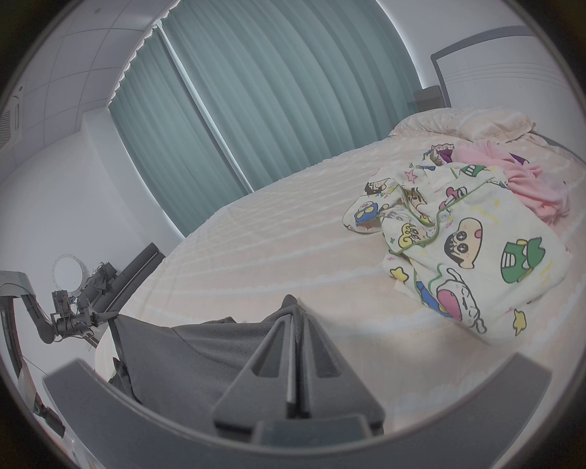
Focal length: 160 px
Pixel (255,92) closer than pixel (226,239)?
no
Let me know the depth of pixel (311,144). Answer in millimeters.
1237
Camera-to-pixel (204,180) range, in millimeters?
1620
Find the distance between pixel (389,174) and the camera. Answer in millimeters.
248
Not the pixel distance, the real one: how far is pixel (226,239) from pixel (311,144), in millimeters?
1110
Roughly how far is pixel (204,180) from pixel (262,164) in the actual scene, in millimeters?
750
